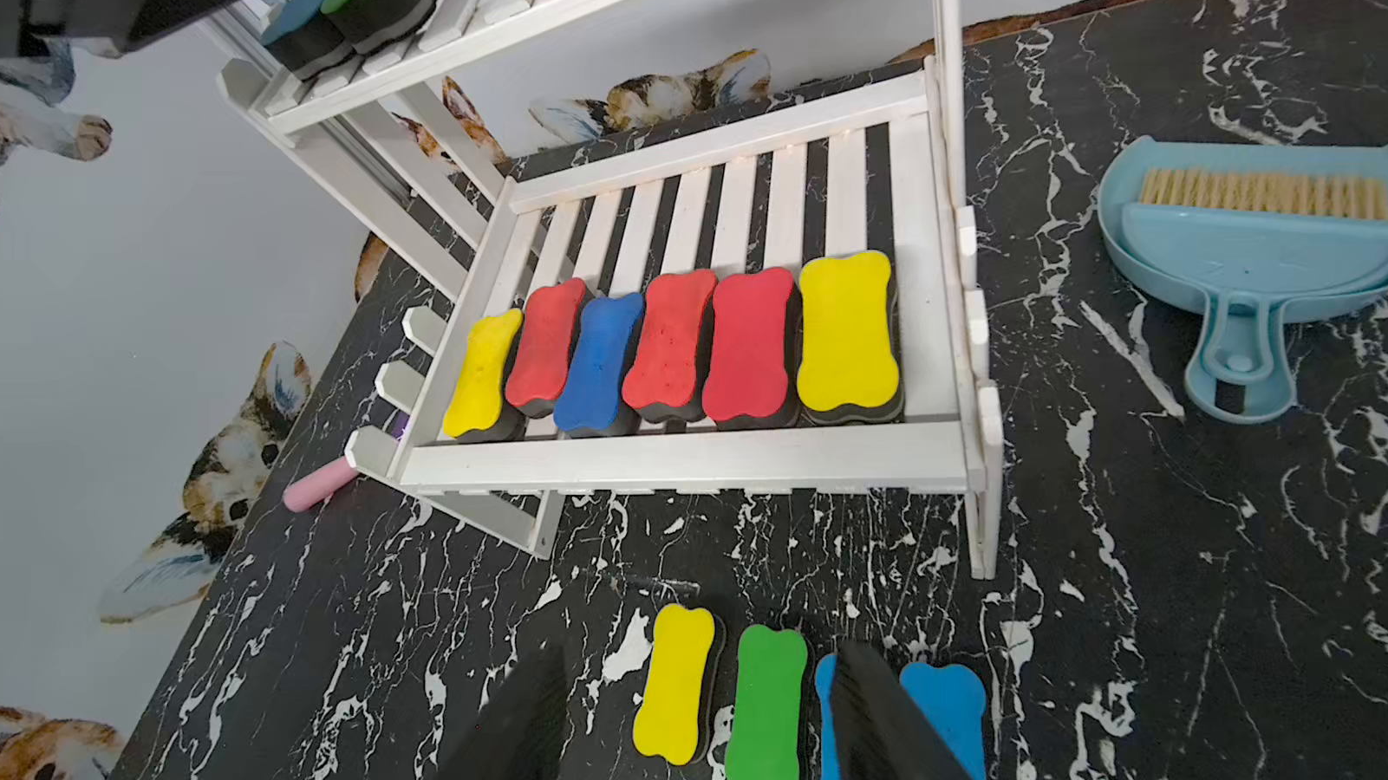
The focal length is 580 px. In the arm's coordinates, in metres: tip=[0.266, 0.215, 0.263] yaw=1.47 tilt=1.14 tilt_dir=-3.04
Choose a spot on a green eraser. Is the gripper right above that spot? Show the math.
Green eraser: at (762, 757)
Spot straight below the gripper: (912, 762)
Offset right in the image ≈ -0.069 m
Offset up in the image ≈ 0.002 m
Image right, in the arm's axes = (cos(yaw), sin(yaw)) = (cos(1.47), sin(1.47)) = (0.101, 0.995)
Image up, in the arm's axes = (-sin(yaw), cos(yaw)) = (-0.995, 0.101)
Move = offset right × image right + offset up × image up = -0.069 × (0.101, 0.995) + 0.002 × (-0.995, 0.101) = (-0.009, -0.068) m
Goal = tip + move = (0.266, 0.215) + (-0.009, -0.068) = (0.257, 0.147) m
Length of the move = √((-0.009)² + (-0.068)²) = 0.069 m
Lined up (within 0.02 m)? 0.069 ≥ 0.02, so no
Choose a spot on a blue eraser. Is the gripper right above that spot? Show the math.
Blue eraser: at (589, 413)
Spot straight below the gripper: (912, 762)
Offset right in the image ≈ -0.098 m
Offset up in the image ≈ 0.119 m
Image right, in the arm's axes = (cos(yaw), sin(yaw)) = (cos(1.47), sin(1.47)) = (0.101, 0.995)
Image up, in the arm's axes = (-sin(yaw), cos(yaw)) = (-0.995, 0.101)
Move = offset right × image right + offset up × image up = -0.098 × (0.101, 0.995) + 0.119 × (-0.995, 0.101) = (-0.128, -0.085) m
Goal = tip + move = (0.266, 0.215) + (-0.128, -0.085) = (0.138, 0.130) m
Length of the move = √((-0.128)² + (-0.085)²) = 0.154 m
Lined up (within 0.02 m)? 0.154 ≥ 0.02, so no
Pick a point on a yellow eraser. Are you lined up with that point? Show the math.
Yellow eraser: at (669, 717)
Spot straight below the gripper: (912, 762)
Offset right in the image ≈ -0.120 m
Offset up in the image ≈ 0.020 m
Image right, in the arm's axes = (cos(yaw), sin(yaw)) = (cos(1.47), sin(1.47)) = (0.101, 0.995)
Image up, in the arm's axes = (-sin(yaw), cos(yaw)) = (-0.995, 0.101)
Move = offset right × image right + offset up × image up = -0.120 × (0.101, 0.995) + 0.020 × (-0.995, 0.101) = (-0.032, -0.117) m
Goal = tip + move = (0.266, 0.215) + (-0.032, -0.117) = (0.234, 0.098) m
Length of the move = √((-0.032)² + (-0.117)²) = 0.121 m
Lined up (within 0.02 m)? 0.121 ≥ 0.02, so no
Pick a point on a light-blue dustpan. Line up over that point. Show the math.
Light-blue dustpan: at (1254, 269)
Spot straight below the gripper: (912, 762)
Offset right in the image ≈ 0.219 m
Offset up in the image ≈ 0.199 m
Image right, in the arm's axes = (cos(yaw), sin(yaw)) = (cos(1.47), sin(1.47)) = (0.101, 0.995)
Image up, in the arm's axes = (-sin(yaw), cos(yaw)) = (-0.995, 0.101)
Move = offset right × image right + offset up × image up = 0.219 × (0.101, 0.995) + 0.199 × (-0.995, 0.101) = (-0.176, 0.238) m
Goal = tip + move = (0.266, 0.215) + (-0.176, 0.238) = (0.090, 0.453) m
Length of the move = √((-0.176)² + 0.238²) = 0.296 m
Already lined up (within 0.02 m)? 0.296 ≥ 0.02, so no
